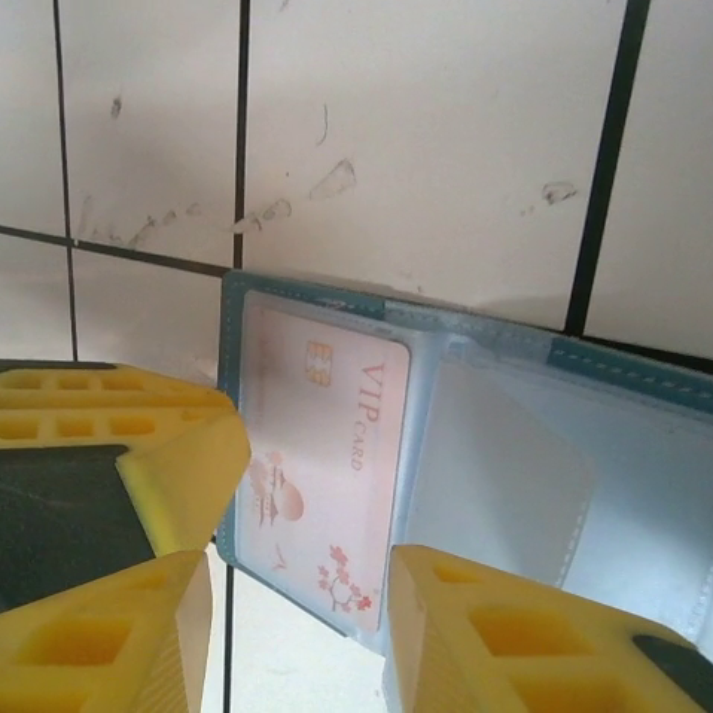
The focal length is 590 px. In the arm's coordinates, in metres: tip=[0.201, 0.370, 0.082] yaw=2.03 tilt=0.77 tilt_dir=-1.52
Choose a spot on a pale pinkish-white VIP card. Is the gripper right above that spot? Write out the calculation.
Pale pinkish-white VIP card: at (323, 445)
Spot straight below the gripper: (466, 472)
Offset right in the image ≈ -0.047 m
Offset up in the image ≈ -0.005 m (measured in the arm's xy plane; from this camera angle, the point appears above the landing spot)
Image right, in the arm's axes = (cos(yaw), sin(yaw)) = (cos(2.03), sin(2.03)) = (-0.443, 0.896)
Image up, in the arm's axes = (-sin(yaw), cos(yaw)) = (-0.896, -0.443)
Move = offset right * image right + offset up * image up = -0.047 * (-0.443, 0.896) + (-0.005) * (-0.896, -0.443) = (0.025, -0.040) m
Target = tip + move = (0.201, 0.370) + (0.025, -0.040) = (0.226, 0.330) m
Distance to move = sqrt(0.025^2 + (-0.040)^2) = 0.047 m
Lined up (within 0.02 m)? 0.047 >= 0.02, so no
